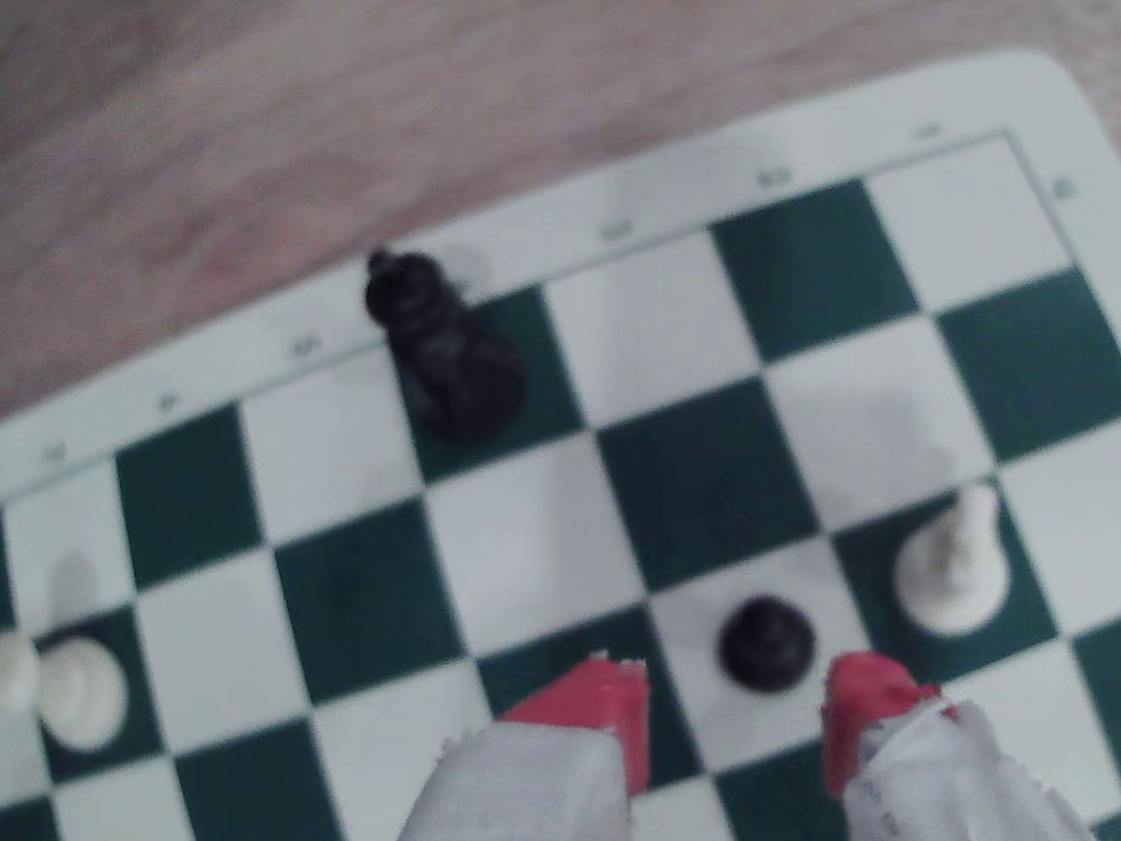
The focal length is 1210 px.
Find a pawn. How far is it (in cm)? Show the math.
Position in the image: (766, 639)
Endpoints: (732, 611), (801, 680)
Apparent size = √((801 - 732)² + (680 - 611)²) = 98 px
Actual size ≈ 1.8 cm
Distance from the camera = focal length × actual size / apparent size = 1210 × 1.8 / 98 = 22.2 cm
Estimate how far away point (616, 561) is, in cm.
24.1
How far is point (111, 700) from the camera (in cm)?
23.1
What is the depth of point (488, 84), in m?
0.283
